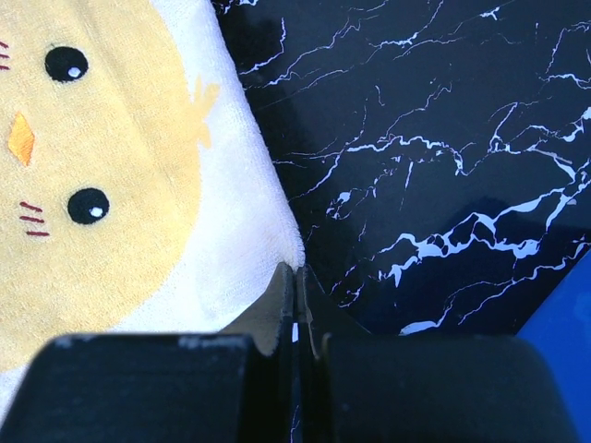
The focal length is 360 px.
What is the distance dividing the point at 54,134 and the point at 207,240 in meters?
0.096

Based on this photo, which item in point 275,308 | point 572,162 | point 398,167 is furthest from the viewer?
point 572,162

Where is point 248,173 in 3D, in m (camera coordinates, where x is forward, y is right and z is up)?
(0.176, -0.024, 0.025)

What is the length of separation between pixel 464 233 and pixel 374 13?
15.0 centimetres

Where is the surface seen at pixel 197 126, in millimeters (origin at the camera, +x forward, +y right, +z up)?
(193, -55, 53)

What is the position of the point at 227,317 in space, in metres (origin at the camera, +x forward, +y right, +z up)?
(0.179, -0.036, -0.046)

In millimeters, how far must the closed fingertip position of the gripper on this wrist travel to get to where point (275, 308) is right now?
53

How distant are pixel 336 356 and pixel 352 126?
0.201 m

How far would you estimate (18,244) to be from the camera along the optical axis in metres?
0.181

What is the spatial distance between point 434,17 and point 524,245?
16.2cm

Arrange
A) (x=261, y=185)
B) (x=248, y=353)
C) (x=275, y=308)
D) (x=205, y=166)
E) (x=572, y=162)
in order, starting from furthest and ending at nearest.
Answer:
(x=572, y=162) → (x=205, y=166) → (x=261, y=185) → (x=275, y=308) → (x=248, y=353)

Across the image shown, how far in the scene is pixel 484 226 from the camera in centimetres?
23.5

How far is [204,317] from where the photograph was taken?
187mm

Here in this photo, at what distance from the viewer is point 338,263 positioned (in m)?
0.215

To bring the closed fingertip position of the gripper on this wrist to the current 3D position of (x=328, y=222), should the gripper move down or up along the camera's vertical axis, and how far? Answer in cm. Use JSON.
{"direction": "up", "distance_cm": 2.1}

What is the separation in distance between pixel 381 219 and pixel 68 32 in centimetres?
19.9

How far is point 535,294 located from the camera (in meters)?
0.240

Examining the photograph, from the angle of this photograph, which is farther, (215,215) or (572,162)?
(572,162)

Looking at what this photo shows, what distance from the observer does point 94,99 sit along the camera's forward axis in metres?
0.188

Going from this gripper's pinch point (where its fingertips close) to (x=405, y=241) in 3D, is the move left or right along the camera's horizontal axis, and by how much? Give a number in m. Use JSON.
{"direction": "right", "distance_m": 0.068}

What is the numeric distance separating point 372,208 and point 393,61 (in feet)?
0.309

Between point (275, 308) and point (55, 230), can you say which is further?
point (55, 230)

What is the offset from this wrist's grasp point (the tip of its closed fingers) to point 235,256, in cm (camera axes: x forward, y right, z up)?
(3.0, -3.0, 0.4)

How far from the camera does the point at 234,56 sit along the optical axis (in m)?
0.208

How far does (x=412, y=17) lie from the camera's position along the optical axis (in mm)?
230

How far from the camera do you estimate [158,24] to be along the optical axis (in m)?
0.194

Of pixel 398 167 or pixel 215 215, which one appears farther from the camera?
pixel 398 167
